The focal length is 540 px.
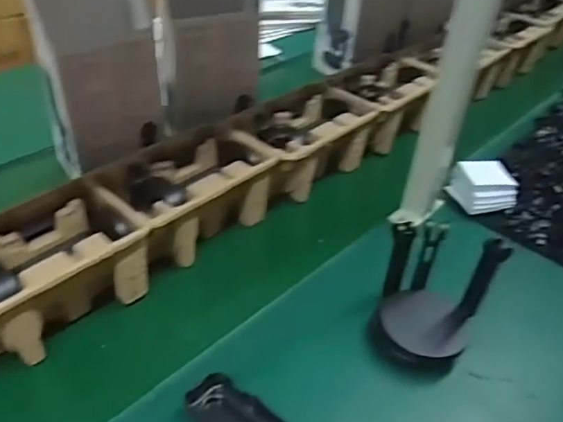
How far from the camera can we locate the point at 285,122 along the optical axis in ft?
2.820

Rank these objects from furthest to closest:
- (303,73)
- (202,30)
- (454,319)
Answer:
1. (303,73)
2. (202,30)
3. (454,319)

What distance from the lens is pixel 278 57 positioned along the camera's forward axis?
1.330 metres

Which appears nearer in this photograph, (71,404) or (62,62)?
(71,404)

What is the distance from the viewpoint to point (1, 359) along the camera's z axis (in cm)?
59.3

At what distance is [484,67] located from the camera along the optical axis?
3.772 feet

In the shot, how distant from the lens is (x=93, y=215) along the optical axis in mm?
635

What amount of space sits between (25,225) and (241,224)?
293 millimetres

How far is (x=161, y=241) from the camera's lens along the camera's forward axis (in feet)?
2.334

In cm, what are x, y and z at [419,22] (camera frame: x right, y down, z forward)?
(29.3, -40.0, 118.1)

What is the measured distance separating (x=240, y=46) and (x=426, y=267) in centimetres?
47.5

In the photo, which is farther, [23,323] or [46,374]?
[46,374]

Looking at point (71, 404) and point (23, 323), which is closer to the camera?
point (23, 323)

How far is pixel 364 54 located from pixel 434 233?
0.788m

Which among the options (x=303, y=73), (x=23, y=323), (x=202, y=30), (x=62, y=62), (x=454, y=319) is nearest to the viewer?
(x=23, y=323)

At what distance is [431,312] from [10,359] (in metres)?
0.497

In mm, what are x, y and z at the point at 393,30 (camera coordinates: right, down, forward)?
(246, -397, 1224)

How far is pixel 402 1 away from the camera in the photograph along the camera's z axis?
119.8 cm

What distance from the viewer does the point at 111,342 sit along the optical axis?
2.190 feet

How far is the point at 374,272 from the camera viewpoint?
680 millimetres

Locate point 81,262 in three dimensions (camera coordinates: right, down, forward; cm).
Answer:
(-20.6, 5.3, 54.1)

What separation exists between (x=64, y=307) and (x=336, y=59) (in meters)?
0.830

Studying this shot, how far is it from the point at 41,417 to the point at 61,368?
0.066m
